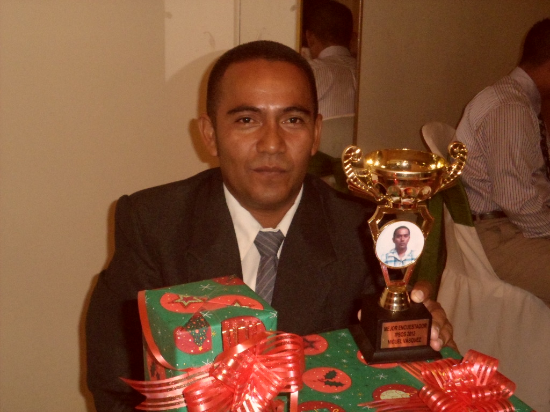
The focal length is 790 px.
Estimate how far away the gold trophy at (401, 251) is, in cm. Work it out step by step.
Endpoints: (404, 148), (412, 361)
Physical span ≈ 22.7 cm
Span in pixels = sqrt((412 - 404)^2 + (361 - 148)^2) = 213 px
Distance = focal length * physical span / span in pixels = 790 * 22.7 / 213 = 84.2 cm
